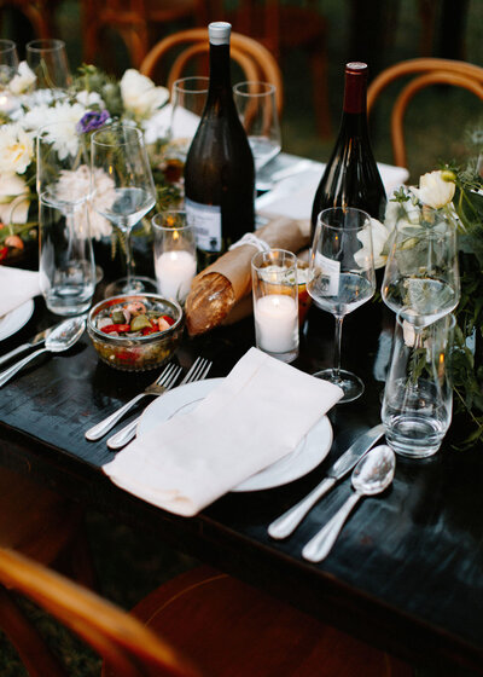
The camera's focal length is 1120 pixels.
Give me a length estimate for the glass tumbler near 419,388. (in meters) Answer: 0.14
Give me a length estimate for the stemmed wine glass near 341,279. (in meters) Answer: 0.22
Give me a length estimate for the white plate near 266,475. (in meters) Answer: 0.18
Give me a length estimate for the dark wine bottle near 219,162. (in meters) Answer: 0.33
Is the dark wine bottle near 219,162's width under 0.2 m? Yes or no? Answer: Yes.
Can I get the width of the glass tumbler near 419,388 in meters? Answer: 0.07
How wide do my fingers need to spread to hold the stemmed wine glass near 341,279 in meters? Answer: 0.07
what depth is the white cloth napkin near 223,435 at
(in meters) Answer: 1.17
